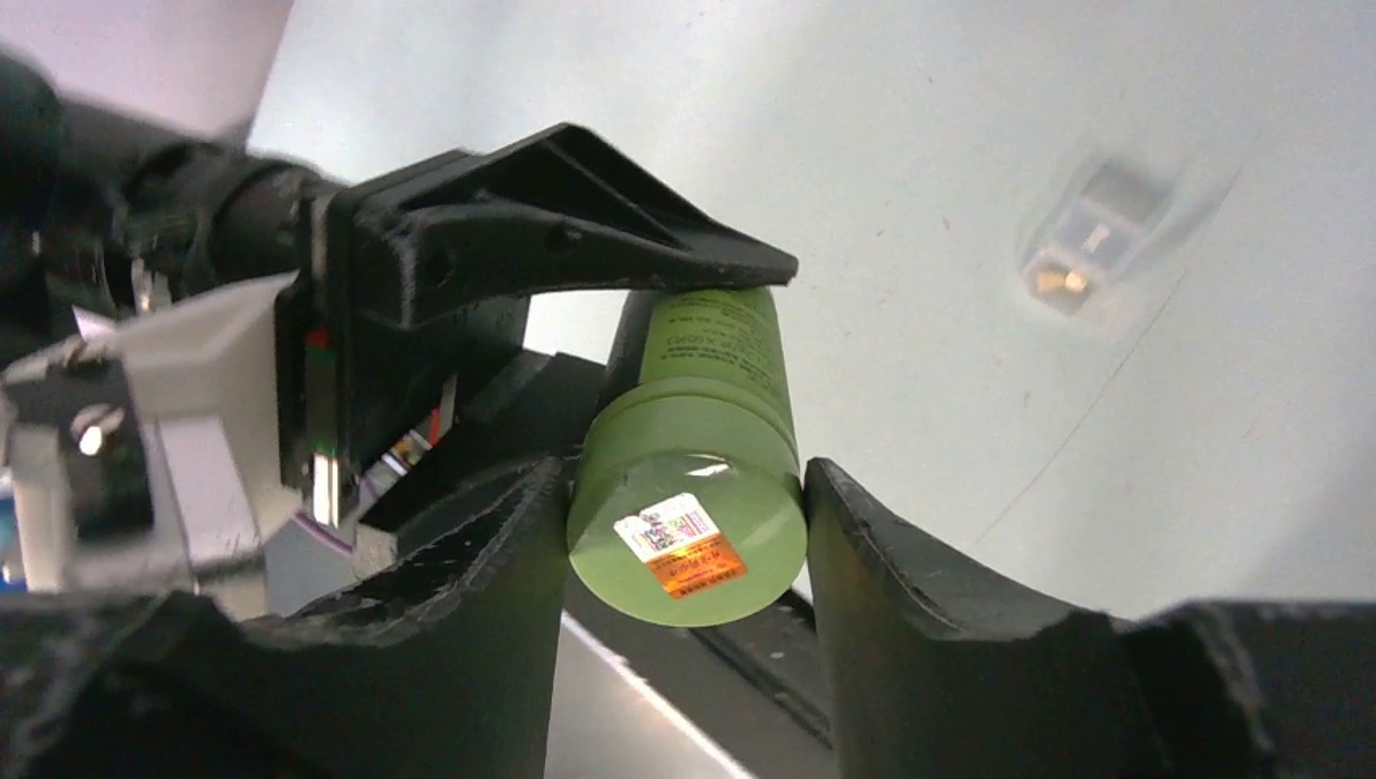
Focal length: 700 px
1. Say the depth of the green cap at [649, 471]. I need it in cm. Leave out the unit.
12.9
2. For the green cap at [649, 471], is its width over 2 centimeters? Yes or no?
Yes.
